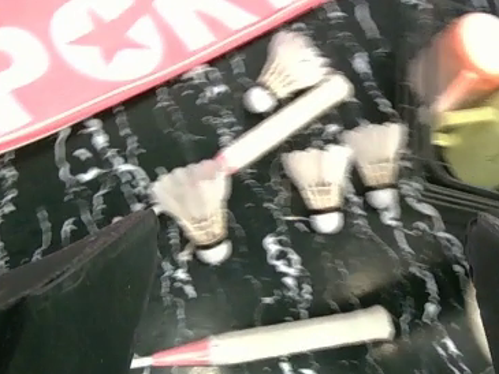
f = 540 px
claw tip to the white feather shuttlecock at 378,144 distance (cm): 38.1
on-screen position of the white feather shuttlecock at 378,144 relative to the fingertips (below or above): above
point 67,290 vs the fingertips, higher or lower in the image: lower
